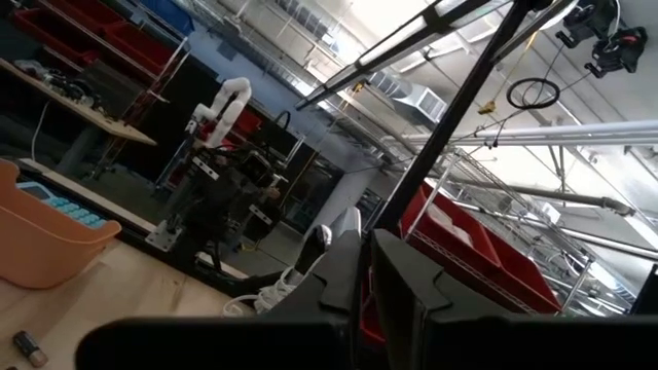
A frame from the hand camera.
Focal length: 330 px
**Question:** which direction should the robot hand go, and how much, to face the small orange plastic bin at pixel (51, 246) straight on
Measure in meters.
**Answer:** left: 0.342 metres, down: 0.143 metres

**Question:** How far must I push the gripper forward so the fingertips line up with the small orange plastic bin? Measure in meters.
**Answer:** 0.245 metres

